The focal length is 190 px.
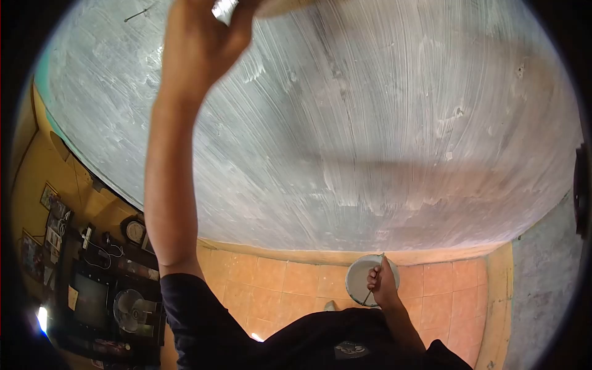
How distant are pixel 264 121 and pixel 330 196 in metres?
0.304

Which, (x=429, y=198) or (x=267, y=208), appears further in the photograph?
(x=267, y=208)

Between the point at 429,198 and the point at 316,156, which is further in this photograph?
the point at 429,198

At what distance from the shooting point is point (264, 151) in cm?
43.5

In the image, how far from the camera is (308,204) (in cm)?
63.3

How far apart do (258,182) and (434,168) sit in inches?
19.08

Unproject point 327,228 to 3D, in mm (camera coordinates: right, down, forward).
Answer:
(123, 163, 807)

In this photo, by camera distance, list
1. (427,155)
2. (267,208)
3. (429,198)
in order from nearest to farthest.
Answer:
(427,155)
(429,198)
(267,208)

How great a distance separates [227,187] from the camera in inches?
23.86

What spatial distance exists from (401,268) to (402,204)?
1.145 meters

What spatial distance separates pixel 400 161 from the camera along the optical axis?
0.385 meters

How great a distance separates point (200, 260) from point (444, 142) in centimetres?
223.5

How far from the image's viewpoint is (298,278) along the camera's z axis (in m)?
1.520

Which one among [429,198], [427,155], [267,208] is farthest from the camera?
[267,208]

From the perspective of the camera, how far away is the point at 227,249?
5.677 feet

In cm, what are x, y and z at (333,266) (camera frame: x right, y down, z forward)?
(28.9, 63.4, 149.2)

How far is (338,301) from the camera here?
1.325m

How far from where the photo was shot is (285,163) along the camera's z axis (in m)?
0.464

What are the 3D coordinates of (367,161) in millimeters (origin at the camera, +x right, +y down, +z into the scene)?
(153, -67, 404)

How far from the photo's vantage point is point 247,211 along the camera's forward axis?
77.2cm

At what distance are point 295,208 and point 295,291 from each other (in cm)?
111.3

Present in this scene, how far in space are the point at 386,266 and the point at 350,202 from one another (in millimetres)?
229

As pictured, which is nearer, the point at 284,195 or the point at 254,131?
the point at 254,131
